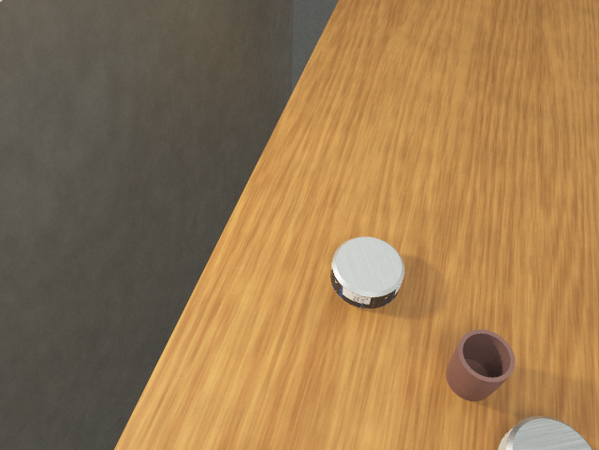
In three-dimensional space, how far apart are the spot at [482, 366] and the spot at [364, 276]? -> 16cm
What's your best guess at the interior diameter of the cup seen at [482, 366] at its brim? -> 5cm
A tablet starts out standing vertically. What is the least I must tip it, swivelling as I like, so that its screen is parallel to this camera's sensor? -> 51 degrees
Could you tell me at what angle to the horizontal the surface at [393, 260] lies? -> 0 degrees
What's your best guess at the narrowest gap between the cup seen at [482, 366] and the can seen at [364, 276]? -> 9cm
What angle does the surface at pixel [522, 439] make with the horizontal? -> 0 degrees
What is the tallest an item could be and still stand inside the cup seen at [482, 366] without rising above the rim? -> 6cm
